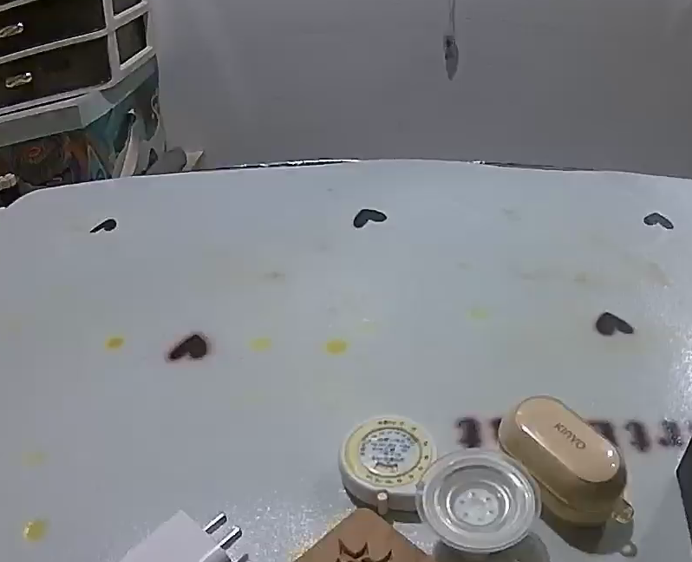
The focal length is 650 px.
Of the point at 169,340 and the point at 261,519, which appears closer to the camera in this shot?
the point at 261,519

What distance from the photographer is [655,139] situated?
3.823ft

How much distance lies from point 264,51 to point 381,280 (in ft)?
2.767

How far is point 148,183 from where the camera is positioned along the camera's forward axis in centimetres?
66.1

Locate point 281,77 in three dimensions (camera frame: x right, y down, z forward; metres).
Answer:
(-0.131, -0.393, 1.201)

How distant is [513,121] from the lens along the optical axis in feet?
3.908

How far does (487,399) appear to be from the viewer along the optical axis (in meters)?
0.375

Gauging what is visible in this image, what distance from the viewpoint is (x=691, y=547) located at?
27.7 cm

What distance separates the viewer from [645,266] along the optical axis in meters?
0.480

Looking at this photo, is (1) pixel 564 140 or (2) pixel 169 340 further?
(1) pixel 564 140

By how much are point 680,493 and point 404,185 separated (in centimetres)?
38.3

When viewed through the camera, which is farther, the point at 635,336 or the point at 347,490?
the point at 635,336

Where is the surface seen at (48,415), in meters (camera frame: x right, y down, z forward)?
(-0.201, 0.079, 0.396)

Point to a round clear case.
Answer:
(477,500)

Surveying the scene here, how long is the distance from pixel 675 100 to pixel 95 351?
112.2cm

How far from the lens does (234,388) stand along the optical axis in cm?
40.1

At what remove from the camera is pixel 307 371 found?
0.406 m

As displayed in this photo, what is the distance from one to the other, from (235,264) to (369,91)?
775 mm
